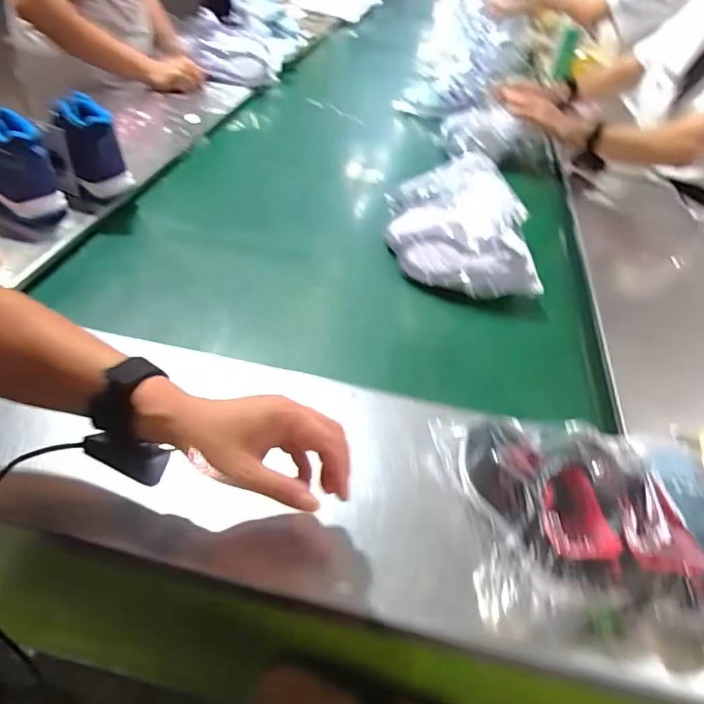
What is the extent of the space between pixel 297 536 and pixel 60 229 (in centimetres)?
62.7

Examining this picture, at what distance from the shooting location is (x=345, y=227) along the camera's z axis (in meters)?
0.895

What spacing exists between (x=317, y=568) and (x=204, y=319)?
39.5 cm

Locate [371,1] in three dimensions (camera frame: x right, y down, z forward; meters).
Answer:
(0.083, -1.524, 2.163)

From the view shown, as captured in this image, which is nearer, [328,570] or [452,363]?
[328,570]

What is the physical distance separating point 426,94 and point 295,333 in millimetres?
975

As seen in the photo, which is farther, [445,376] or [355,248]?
[355,248]

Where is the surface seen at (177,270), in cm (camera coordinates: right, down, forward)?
(-26.5, -12.4, 75.3)

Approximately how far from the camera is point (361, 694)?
1.894ft

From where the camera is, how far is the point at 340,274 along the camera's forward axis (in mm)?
794

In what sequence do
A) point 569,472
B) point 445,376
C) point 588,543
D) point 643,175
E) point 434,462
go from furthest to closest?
point 643,175 → point 445,376 → point 434,462 → point 569,472 → point 588,543

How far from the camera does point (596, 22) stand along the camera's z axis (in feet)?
5.017

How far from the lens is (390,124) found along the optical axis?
52.59 inches

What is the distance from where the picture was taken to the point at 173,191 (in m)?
0.926

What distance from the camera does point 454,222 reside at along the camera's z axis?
0.794m

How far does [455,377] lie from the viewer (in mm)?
690

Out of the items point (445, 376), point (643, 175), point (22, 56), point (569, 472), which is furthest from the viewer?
point (22, 56)

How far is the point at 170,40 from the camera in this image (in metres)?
1.415

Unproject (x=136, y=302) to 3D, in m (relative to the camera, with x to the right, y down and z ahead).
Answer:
(-0.308, -0.071, 0.710)

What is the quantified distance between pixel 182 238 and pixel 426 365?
1.482 ft

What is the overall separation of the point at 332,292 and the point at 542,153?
69.4 cm

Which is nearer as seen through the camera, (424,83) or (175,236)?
(175,236)

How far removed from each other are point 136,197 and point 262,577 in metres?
0.720
